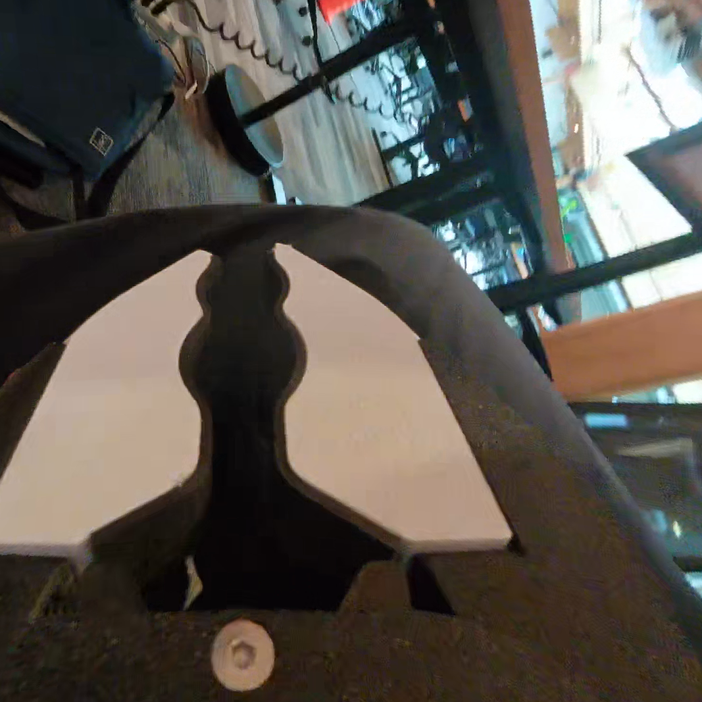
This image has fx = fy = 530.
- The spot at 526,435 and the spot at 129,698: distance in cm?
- 6.1 centimeters
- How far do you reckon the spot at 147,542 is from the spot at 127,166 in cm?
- 119.2 centimeters
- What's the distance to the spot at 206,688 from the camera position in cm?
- 4.9 centimeters
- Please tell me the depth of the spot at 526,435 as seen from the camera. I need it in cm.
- 8.5 centimeters
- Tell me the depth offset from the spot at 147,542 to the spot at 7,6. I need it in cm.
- 53.3 centimeters
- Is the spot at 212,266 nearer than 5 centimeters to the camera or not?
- no
